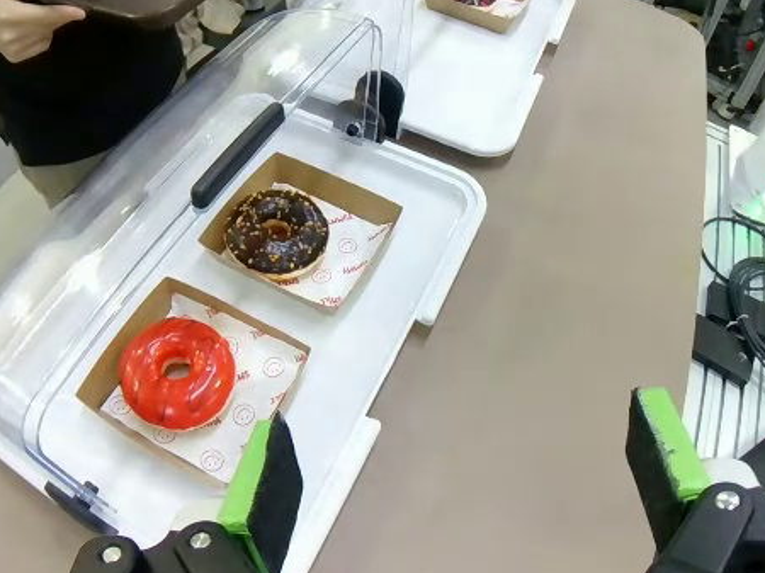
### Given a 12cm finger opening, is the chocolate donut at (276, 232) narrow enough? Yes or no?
yes

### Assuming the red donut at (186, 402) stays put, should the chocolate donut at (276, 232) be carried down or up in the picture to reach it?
down

